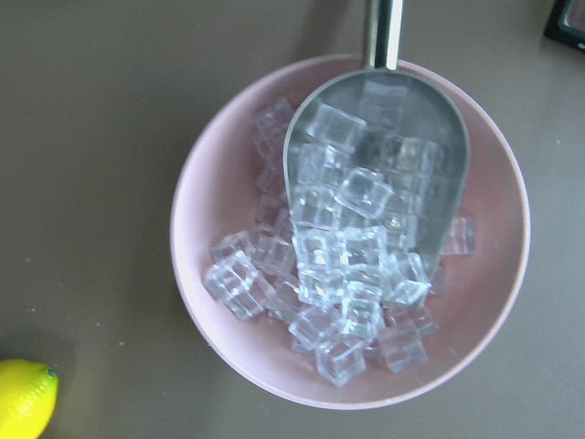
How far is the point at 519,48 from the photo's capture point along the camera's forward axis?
1.071 feet

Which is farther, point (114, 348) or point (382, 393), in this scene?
point (114, 348)

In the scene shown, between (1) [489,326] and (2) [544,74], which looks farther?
(2) [544,74]

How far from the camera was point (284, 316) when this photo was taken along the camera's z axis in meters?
0.267

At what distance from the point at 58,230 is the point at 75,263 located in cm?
2.8

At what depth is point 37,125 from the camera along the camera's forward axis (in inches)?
12.79

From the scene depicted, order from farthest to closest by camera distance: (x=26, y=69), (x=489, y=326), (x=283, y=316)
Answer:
(x=26, y=69), (x=283, y=316), (x=489, y=326)

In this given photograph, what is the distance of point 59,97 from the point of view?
0.324 metres

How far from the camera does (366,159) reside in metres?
0.241

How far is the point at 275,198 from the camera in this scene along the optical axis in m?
0.301

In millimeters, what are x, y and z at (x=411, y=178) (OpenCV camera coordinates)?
(67, -22, 241)

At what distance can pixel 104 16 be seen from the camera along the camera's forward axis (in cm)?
32.2

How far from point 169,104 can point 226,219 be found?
0.344ft

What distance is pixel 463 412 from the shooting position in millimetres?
335

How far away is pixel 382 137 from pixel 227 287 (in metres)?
0.131

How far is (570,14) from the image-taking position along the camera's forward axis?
0.315 m

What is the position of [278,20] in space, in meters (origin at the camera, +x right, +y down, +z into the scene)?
(-0.012, -0.151, 0.323)

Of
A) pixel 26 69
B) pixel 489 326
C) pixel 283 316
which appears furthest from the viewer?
pixel 26 69

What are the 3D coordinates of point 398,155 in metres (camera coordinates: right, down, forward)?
(0.060, -0.035, 0.239)

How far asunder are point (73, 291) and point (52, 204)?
6.9cm

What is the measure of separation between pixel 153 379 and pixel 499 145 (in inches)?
11.64

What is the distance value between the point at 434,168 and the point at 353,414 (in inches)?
8.27

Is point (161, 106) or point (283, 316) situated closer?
point (283, 316)
